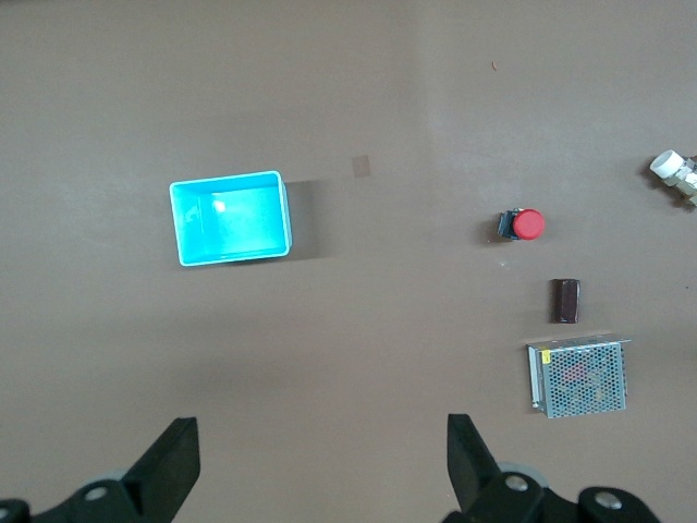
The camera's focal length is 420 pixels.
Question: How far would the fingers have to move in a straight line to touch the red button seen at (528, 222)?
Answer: It's 444 mm.

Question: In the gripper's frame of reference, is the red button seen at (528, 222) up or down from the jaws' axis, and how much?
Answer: The gripper should go 84 mm up.

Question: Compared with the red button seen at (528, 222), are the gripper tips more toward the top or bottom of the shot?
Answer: The gripper tips are nearer the bottom of the shot than the red button seen at (528, 222).

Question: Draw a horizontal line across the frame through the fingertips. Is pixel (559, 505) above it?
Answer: No.

